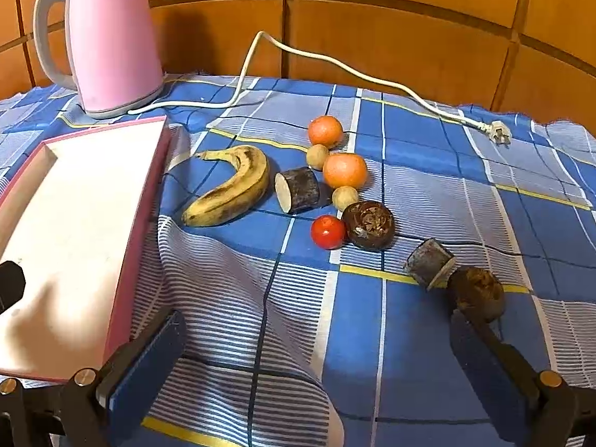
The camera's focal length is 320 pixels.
(1) In camera terms, the target is the small red tomato at [328, 232]: what left/right, up/down and forward/back move should the blue checked cloth at [428, 346] make to get there?
A. right by 6 cm, up by 7 cm, forward by 5 cm
B. right by 6 cm, down by 7 cm, forward by 5 cm
C. left by 6 cm, up by 7 cm, forward by 5 cm
D. left by 6 cm, down by 7 cm, forward by 5 cm
Solution: C.
(2) is the blue checked cloth at [428, 346] left or right of the spotted banana in this picture?
A. right
B. left
Solution: A.
(3) To be placed on the spotted banana, does the blue checked cloth at [428, 346] have to go down or up in the frame?
A. up
B. down
Solution: A.
